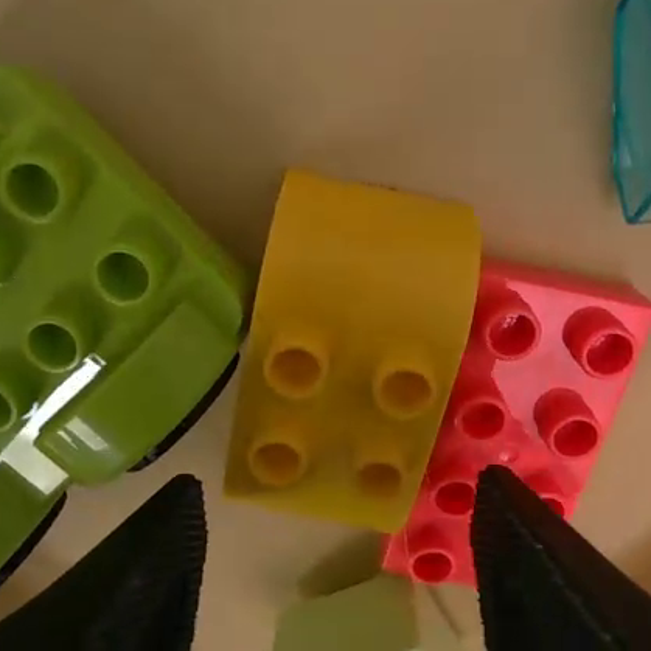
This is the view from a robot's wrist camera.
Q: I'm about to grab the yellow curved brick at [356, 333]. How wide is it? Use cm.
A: 3.2
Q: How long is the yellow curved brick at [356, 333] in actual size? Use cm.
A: 5.6
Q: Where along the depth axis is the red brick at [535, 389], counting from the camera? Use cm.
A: 10.4
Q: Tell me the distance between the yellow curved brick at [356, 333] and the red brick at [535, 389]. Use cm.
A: 3.5
